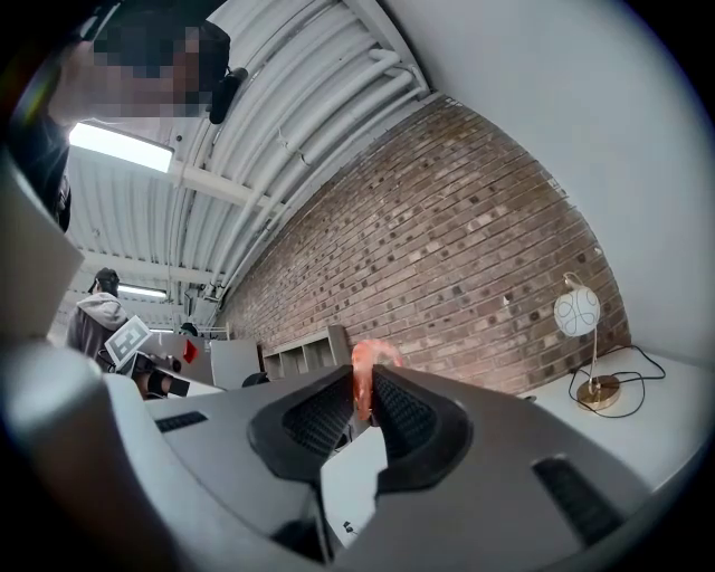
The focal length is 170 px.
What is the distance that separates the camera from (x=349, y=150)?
118.5 centimetres

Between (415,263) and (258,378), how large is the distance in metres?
1.030

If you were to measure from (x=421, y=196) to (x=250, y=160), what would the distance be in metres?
1.581

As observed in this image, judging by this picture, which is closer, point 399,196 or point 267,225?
point 399,196

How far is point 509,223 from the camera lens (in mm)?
576

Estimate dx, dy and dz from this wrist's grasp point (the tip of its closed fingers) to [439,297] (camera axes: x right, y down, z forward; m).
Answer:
(0.371, 0.014, 0.632)

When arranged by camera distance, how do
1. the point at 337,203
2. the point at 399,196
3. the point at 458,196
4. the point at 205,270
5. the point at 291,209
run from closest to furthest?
1. the point at 458,196
2. the point at 399,196
3. the point at 337,203
4. the point at 291,209
5. the point at 205,270

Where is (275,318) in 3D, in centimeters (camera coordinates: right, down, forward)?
(-86.6, 36.2, 157.8)

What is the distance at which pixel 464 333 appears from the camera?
2.141 ft

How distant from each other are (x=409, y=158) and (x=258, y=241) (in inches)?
68.52

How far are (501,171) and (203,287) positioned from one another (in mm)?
4336

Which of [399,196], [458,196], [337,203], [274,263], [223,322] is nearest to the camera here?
[458,196]

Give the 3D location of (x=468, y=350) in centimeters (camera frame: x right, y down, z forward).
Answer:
(46.6, 29.1, 63.0)

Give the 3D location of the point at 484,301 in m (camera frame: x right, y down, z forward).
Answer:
(0.523, 0.076, 0.620)

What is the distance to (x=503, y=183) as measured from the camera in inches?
23.28

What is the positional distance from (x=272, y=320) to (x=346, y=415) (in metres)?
1.808

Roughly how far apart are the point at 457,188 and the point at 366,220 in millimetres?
563

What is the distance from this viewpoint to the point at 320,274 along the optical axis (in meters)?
1.246

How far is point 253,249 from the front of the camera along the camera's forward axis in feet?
5.987

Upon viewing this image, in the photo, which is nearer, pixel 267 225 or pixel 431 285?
pixel 431 285

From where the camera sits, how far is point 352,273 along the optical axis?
105.9 centimetres

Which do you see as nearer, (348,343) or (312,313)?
(348,343)

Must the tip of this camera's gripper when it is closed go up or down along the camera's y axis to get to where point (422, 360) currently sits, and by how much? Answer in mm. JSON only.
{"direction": "down", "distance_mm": 317}

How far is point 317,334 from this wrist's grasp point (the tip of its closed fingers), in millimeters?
932

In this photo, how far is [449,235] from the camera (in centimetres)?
73.9

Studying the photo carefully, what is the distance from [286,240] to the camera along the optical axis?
1.634m

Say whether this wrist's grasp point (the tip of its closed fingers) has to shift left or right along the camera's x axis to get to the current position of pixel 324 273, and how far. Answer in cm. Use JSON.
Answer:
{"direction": "left", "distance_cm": 26.1}
